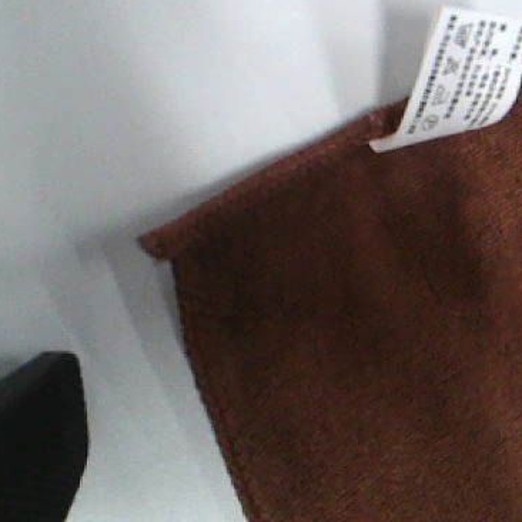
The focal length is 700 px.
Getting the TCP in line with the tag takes 2.8cm to the right and 4.8cm up.
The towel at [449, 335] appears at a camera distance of 15.4cm.
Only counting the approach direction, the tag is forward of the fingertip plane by 4.3cm.
